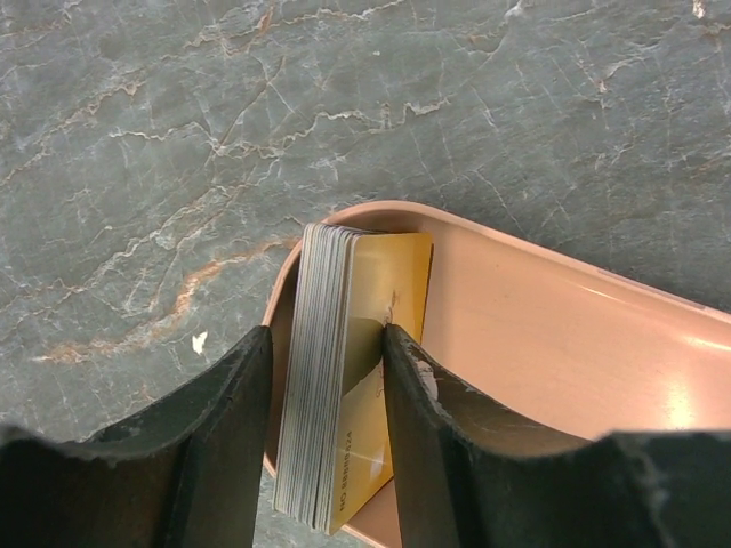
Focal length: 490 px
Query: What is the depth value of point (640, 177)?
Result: around 16.4 cm
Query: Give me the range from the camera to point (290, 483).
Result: around 13.4 cm
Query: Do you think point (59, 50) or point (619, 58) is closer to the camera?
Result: point (619, 58)
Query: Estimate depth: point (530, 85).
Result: around 17.1 cm
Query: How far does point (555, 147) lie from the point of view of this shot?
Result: around 17.0 cm
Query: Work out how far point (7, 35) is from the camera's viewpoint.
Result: around 23.3 cm
